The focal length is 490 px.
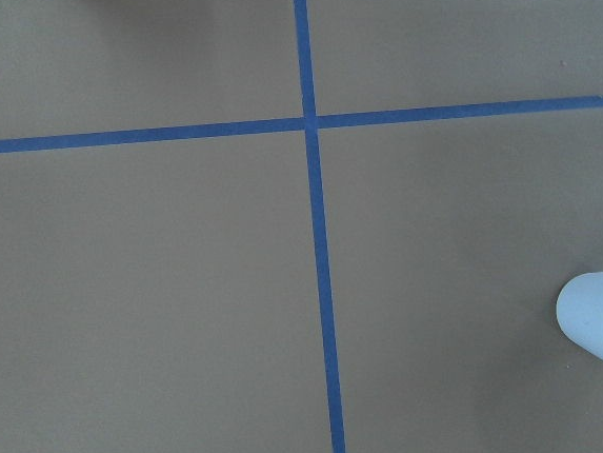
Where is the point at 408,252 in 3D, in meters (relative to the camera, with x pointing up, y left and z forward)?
(-0.020, -0.083, 0.384)

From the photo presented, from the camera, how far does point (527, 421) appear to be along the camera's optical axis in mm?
389

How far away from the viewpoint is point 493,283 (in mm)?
388

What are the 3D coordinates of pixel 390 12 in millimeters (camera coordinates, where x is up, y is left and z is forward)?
(168, -70, 385)

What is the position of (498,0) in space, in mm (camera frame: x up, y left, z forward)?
(180, -156, 391)

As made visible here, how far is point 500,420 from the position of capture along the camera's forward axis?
1.270 feet

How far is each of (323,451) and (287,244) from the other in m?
0.16

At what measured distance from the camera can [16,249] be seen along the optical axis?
364 mm

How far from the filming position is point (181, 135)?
37.3cm

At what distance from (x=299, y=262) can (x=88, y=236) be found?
0.16 m

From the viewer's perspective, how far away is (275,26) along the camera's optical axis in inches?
14.91

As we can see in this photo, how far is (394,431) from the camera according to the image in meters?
0.38

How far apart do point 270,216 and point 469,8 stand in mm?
228

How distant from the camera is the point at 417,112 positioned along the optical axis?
0.39 metres

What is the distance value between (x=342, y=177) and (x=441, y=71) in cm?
11.5

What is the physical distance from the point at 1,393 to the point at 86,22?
0.29 metres

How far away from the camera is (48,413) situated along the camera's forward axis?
36.4 centimetres

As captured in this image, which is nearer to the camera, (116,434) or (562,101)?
(116,434)

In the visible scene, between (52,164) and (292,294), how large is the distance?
0.21 meters
